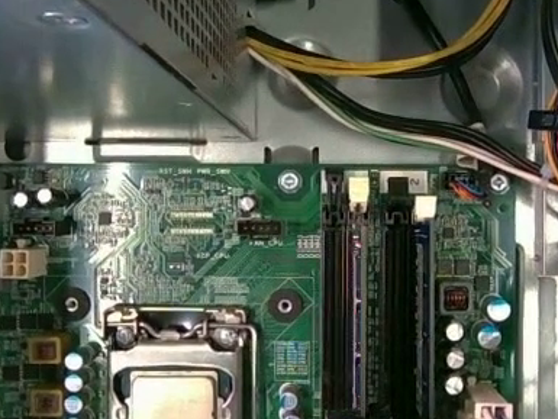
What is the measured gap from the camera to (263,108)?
212 mm

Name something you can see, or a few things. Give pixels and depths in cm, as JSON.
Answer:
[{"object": "board", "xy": [202, 247], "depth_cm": 20.3}, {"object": "ram", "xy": [358, 305], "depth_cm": 19.2}, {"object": "white latch", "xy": [360, 192], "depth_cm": 18.3}]

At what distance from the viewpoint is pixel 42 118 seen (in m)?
0.164

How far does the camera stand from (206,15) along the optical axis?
0.133 metres

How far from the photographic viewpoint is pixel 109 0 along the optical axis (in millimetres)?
75

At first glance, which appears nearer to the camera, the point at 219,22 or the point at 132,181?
the point at 219,22

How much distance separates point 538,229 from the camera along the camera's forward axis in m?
0.198

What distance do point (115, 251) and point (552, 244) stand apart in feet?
0.508

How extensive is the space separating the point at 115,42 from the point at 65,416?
0.527 ft

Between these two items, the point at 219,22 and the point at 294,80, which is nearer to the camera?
the point at 219,22

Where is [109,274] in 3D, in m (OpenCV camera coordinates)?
(-0.059, 0.023, 0.206)

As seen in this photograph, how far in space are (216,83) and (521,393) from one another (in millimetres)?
150

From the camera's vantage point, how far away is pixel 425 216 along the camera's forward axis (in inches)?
7.11

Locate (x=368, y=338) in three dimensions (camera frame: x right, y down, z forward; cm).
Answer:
(3.0, 4.3, 19.2)

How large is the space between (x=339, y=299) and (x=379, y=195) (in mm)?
38

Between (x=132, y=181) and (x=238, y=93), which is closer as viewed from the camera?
(x=238, y=93)

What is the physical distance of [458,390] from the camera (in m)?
0.184

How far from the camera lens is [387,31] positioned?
206 mm
